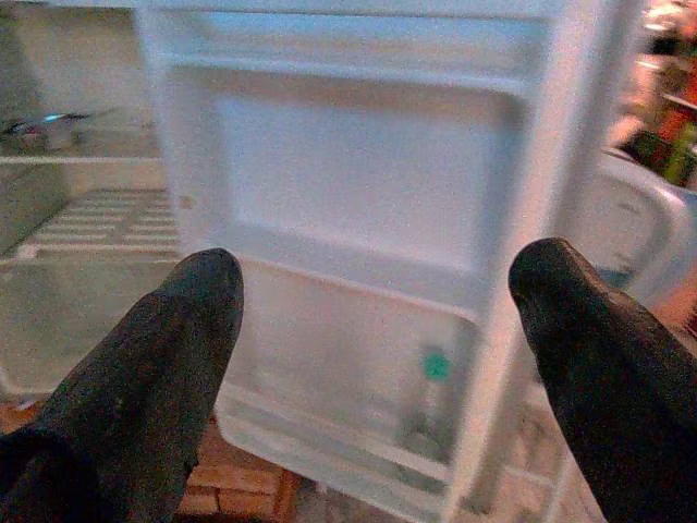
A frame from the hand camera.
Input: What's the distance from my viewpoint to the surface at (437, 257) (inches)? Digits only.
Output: 16.8
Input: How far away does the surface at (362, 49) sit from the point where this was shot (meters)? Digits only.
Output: 0.329
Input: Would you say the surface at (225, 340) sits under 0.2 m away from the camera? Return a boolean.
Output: True
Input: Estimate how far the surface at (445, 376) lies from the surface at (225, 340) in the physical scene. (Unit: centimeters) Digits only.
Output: 44.5
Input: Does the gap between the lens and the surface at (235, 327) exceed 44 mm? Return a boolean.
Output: True
